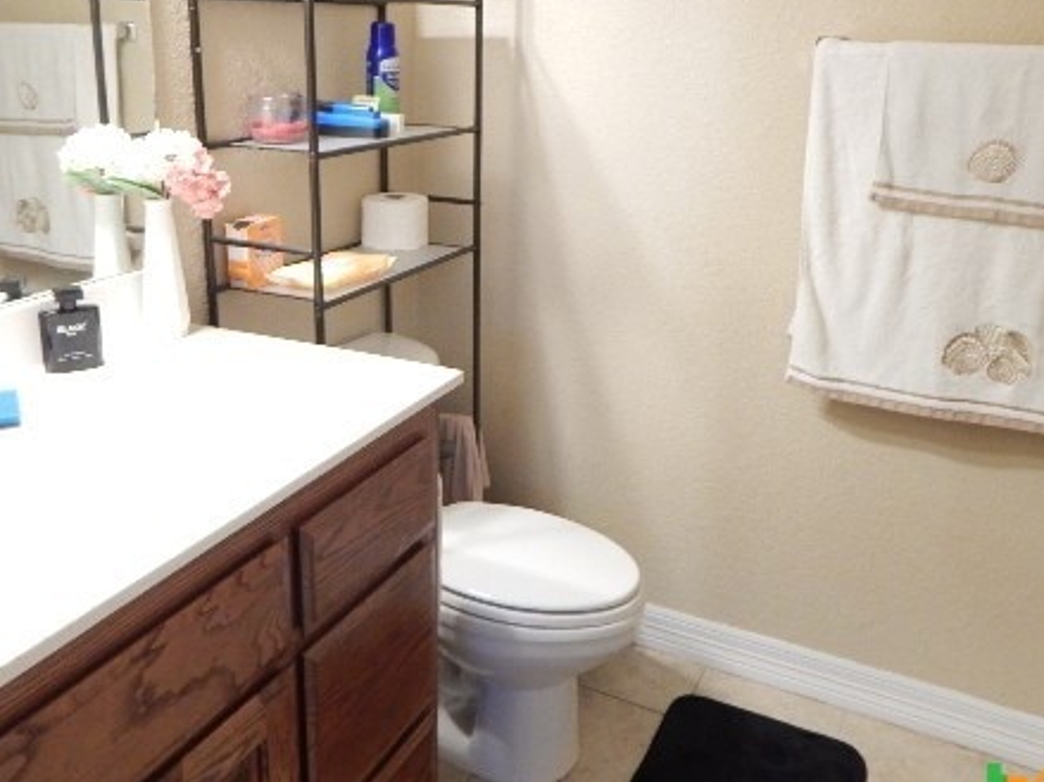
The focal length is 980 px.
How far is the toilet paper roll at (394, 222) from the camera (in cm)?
207.6
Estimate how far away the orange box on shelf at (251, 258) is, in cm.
178.5
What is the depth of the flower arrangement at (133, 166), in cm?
154.4
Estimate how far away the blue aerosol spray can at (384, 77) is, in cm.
193.6
